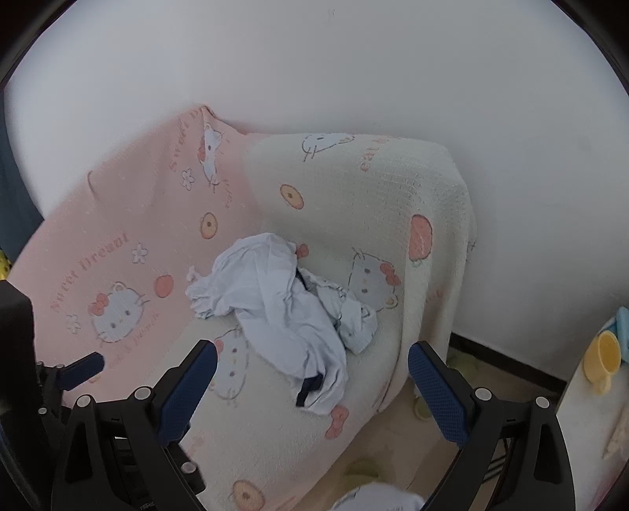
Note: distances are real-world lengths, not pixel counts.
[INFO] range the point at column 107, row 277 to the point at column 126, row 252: 9.3 cm
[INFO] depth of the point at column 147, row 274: 54.6 cm
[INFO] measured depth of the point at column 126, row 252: 51.7 cm
